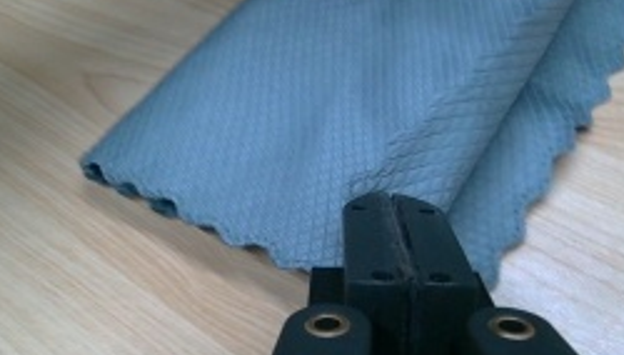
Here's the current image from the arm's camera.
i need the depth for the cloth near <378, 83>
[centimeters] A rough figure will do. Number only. 16
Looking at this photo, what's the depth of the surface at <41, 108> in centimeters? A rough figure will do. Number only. 19
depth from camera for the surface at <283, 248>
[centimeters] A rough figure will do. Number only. 12
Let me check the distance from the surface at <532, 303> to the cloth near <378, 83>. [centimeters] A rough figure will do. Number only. 8
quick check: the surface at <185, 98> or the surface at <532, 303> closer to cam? surface at <532, 303>
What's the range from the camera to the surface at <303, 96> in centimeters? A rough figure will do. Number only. 17
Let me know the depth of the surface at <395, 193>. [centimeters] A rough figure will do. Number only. 12
